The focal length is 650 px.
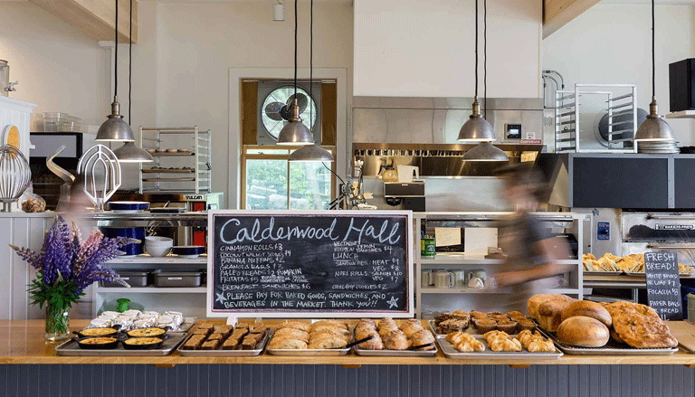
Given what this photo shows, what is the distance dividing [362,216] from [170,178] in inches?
198

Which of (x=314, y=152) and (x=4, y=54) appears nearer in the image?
(x=314, y=152)

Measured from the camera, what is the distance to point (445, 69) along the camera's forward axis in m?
6.75

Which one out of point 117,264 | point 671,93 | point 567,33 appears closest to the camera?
point 117,264

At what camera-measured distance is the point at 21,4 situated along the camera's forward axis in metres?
7.94

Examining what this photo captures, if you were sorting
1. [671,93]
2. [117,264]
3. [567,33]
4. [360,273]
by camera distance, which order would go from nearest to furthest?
[360,273] < [117,264] < [671,93] < [567,33]

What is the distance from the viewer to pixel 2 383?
9.30 feet

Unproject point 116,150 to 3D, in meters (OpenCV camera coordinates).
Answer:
(-1.74, -0.36, 4.93)

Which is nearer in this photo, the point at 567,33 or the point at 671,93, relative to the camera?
the point at 671,93

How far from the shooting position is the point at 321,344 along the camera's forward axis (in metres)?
2.52

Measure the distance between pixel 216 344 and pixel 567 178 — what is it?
196 inches

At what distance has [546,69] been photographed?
25.5 feet

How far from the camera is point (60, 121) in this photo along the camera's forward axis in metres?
7.48

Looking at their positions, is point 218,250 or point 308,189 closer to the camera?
point 218,250

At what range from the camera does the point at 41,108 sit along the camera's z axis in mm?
7934

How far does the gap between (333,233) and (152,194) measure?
16.2 ft

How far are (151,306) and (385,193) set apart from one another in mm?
3163

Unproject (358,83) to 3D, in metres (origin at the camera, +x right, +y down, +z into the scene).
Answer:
(0.12, -1.18, 6.73)

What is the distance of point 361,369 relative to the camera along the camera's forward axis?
2.79 m

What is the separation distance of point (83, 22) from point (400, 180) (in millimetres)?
3745

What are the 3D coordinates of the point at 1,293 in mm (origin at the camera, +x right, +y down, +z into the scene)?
(-2097, 576, 3961)

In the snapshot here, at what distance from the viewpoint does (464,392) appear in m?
2.82

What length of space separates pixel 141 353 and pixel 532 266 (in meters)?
2.02
